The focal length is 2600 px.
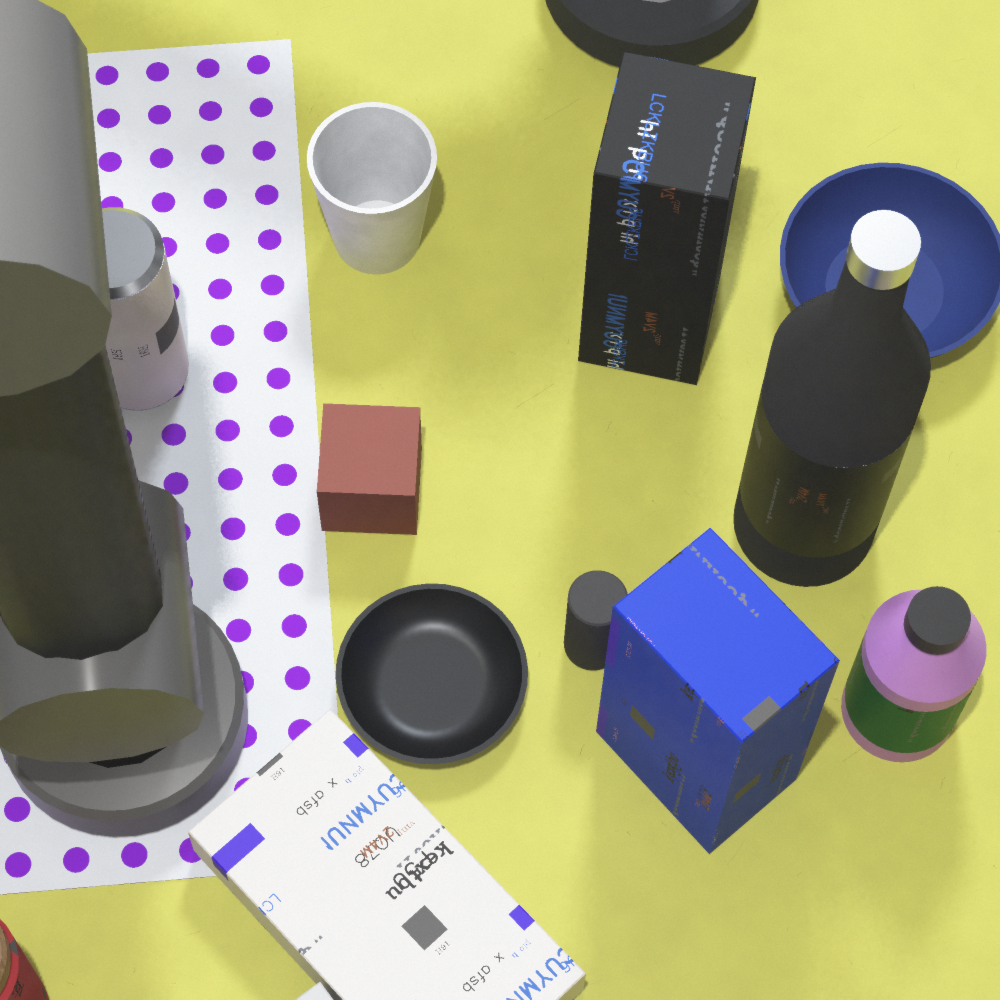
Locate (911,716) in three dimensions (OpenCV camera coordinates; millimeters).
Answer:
(202, 106, 1274)

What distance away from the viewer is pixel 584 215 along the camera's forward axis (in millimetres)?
1469

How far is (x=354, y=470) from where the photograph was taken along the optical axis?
1.345 m

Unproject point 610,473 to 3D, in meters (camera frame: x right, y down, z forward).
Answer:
(0.060, -0.014, 1.403)

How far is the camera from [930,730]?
1.295 metres

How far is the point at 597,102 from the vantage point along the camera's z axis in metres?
1.500

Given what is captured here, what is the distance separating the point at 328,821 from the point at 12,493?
13.63 inches

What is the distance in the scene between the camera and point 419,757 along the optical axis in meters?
1.318

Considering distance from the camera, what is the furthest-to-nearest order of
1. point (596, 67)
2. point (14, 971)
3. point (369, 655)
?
point (596, 67)
point (369, 655)
point (14, 971)

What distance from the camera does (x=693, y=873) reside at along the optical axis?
1312 mm

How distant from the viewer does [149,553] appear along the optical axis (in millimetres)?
1130

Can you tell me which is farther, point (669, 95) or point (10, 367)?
point (669, 95)

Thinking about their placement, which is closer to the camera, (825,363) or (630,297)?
(825,363)

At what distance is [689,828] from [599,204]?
1.042ft

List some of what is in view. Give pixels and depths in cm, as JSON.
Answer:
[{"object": "cup", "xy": [371, 176], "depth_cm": 144.8}, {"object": "cube", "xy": [369, 469], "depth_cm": 134.6}]

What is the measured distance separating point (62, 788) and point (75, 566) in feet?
0.836

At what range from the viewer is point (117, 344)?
134.0 centimetres

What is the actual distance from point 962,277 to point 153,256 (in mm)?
453
